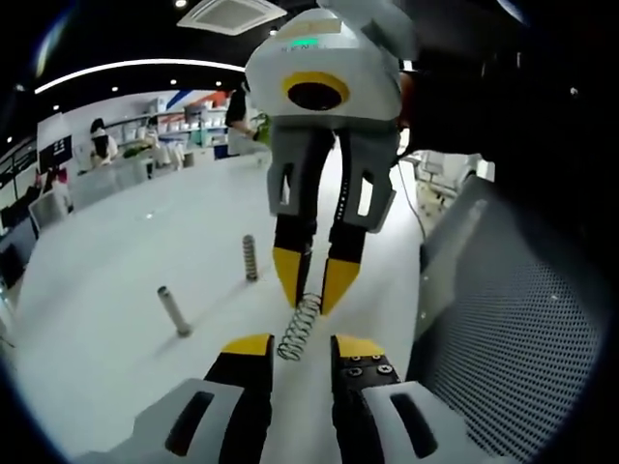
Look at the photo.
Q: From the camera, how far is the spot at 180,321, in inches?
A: about 5.9 inches
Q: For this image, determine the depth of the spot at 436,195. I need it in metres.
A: about 3.195 metres
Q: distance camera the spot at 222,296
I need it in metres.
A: about 0.214 metres
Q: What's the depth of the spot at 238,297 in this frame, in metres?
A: about 0.216 metres
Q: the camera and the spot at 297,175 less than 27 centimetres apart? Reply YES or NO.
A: YES
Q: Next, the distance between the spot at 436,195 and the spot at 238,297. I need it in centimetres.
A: about 396.8 centimetres
